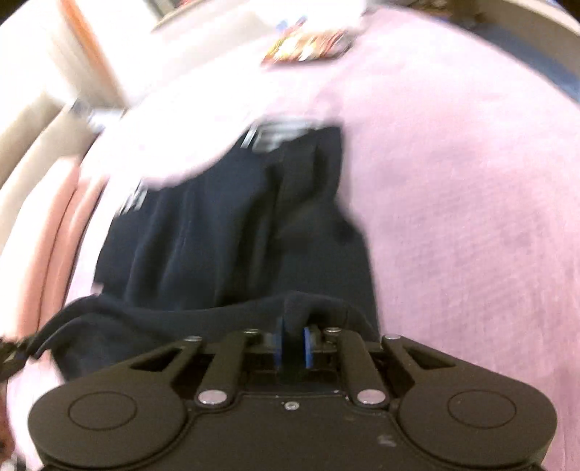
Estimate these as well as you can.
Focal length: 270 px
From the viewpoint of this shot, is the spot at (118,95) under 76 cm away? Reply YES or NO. NO
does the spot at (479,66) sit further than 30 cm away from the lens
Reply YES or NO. YES
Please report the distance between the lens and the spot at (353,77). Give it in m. 0.619 m
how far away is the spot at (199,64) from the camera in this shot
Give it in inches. 63.3 in
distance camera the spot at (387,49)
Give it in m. 0.673 m
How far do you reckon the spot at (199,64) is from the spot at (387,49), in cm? 149.8 cm
